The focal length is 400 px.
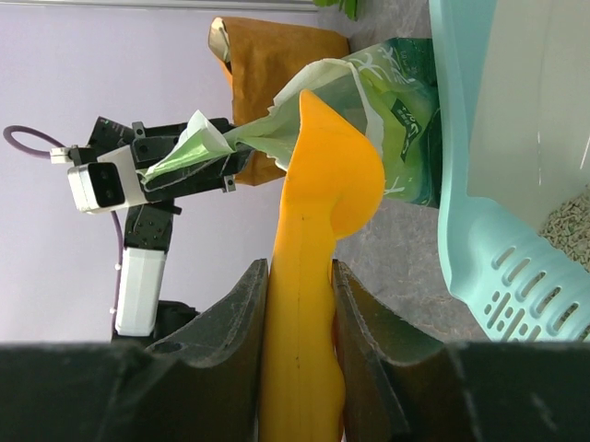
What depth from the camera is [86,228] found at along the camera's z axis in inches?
38.21

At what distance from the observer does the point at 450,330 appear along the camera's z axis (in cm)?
50.4

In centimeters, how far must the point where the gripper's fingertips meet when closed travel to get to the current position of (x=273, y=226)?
91.3

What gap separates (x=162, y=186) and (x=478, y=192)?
0.276m

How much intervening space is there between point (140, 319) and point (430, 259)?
0.434m

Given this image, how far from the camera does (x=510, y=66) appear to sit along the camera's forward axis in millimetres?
269

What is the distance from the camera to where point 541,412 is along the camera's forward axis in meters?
0.030

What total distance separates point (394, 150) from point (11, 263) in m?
1.003

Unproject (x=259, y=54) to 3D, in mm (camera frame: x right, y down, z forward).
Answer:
(-59, -280, 670)

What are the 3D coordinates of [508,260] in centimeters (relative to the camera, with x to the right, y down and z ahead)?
(13.6, 2.5, 24.8)

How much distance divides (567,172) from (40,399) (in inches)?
14.03

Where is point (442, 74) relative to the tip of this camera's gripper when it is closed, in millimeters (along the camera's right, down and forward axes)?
(89, -109, 92)

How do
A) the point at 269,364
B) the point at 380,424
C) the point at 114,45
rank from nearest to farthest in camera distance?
the point at 380,424
the point at 269,364
the point at 114,45

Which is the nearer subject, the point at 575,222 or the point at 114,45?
the point at 575,222

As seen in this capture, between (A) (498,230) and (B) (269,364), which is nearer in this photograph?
(B) (269,364)

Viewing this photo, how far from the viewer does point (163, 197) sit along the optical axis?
393mm

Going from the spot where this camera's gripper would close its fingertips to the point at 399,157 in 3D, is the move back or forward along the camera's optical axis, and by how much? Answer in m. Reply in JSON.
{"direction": "forward", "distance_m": 0.132}

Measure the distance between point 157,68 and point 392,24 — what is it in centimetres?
62.5

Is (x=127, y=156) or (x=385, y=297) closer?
(x=127, y=156)

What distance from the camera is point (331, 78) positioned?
0.258 m

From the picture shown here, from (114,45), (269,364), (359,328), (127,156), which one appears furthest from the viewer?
(114,45)

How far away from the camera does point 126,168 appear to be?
0.385 m

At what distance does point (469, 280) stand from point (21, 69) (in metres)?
1.068

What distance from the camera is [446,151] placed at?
26.6 centimetres

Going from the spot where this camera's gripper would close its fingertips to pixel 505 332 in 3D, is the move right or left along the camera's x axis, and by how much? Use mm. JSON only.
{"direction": "right", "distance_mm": 130}

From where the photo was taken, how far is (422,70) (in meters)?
0.279

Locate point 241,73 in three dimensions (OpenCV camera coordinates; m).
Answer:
(-0.088, -0.246, 0.663)
